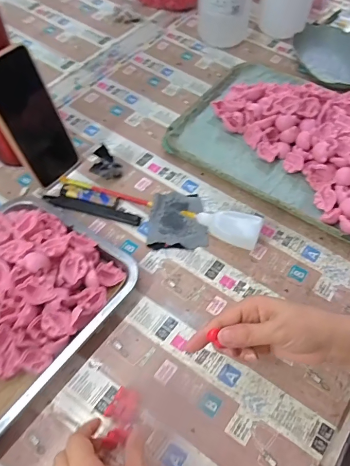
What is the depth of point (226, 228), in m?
0.469
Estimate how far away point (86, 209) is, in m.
0.497
